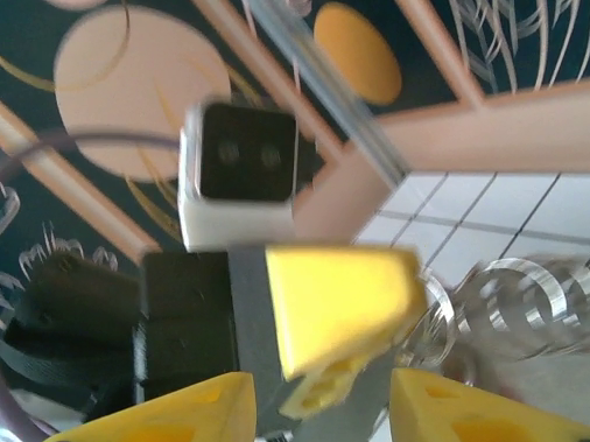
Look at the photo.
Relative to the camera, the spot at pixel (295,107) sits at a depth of 31.6 inches.
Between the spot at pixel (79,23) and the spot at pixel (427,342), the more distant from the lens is the spot at pixel (79,23).
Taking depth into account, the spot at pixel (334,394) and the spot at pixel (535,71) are 20.1 inches apart.
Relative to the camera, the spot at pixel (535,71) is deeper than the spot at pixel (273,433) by 14.7 inches.
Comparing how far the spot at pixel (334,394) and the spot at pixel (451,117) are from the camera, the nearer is the spot at pixel (334,394).
